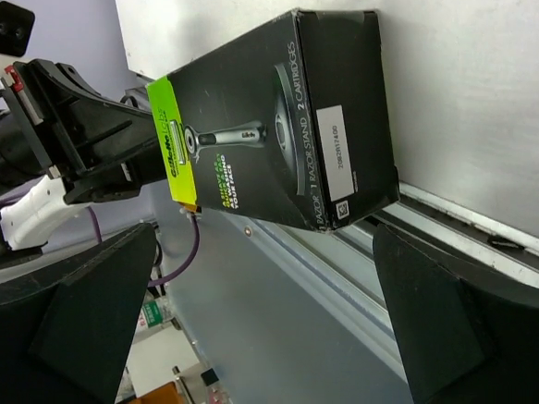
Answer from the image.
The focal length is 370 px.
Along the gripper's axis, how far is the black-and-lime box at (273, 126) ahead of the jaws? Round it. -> 0.05 m
